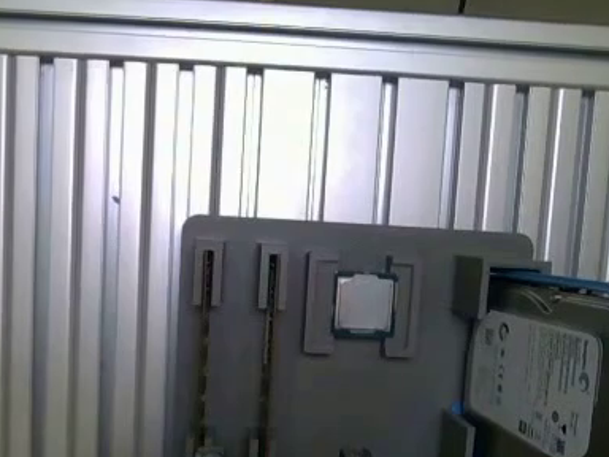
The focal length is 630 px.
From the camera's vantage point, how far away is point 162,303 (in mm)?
360

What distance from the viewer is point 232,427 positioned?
0.357m

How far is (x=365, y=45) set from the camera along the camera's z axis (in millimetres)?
379

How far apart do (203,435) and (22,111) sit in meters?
0.214

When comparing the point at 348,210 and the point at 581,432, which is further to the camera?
the point at 348,210

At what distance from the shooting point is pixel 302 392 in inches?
14.30

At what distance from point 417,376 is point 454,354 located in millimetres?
25

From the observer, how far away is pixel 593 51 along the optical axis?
1.305 ft

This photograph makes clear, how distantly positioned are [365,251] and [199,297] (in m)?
0.100

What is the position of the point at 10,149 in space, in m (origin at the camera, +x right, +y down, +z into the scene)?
(-0.169, -0.046, 0.351)

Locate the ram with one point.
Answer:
(267, 367)

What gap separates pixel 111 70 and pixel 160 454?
0.745 ft

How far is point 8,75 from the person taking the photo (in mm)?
352

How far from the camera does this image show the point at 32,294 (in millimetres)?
349

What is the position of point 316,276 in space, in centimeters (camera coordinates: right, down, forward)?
(0.6, 2.8, 35.6)

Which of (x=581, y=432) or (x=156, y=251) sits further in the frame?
(x=156, y=251)

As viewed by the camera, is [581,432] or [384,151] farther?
[384,151]

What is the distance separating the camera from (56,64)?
354 mm
